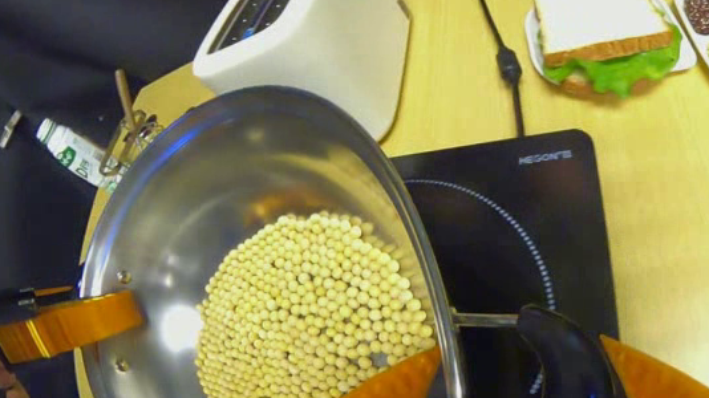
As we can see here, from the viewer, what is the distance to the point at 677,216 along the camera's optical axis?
22.6cm

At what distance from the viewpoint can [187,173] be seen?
0.821 feet

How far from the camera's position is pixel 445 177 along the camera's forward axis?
0.944 ft

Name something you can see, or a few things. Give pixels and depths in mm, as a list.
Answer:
- black induction cooktop (519, 230): 241 mm

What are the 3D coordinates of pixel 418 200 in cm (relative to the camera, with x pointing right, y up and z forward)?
(4.3, -0.2, 28.9)

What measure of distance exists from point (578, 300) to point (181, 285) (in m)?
0.248

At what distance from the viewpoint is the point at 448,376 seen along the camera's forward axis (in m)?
0.105

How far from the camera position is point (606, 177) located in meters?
0.267

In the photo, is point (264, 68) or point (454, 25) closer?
point (264, 68)

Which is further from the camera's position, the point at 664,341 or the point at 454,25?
the point at 454,25

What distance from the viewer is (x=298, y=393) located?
7.98 inches

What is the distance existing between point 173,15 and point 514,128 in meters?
0.742

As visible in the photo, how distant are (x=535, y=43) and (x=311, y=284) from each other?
304 mm

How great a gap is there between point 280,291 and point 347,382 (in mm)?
71

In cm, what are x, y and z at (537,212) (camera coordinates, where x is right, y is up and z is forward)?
(10.7, -1.1, 23.9)

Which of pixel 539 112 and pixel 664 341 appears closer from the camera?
pixel 664 341

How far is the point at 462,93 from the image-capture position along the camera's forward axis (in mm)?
377

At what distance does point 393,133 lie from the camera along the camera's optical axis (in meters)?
0.403
